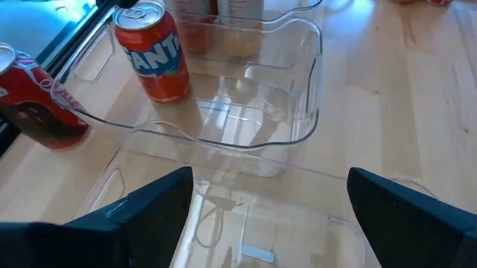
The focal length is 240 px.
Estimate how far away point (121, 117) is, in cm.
33.6
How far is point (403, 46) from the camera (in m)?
0.408
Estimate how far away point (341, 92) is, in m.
0.357
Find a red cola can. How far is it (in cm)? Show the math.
Location: (45, 121)
Edge pixels: (9, 121), (52, 80)
Apparent span = √((52 − 9)² + (121 − 80)²) = 59 px
Real span ≈ 6.0 cm
Distance from the camera = focal length × real span ÷ apparent span = 240 × 6.0 ÷ 59 = 24.4 cm
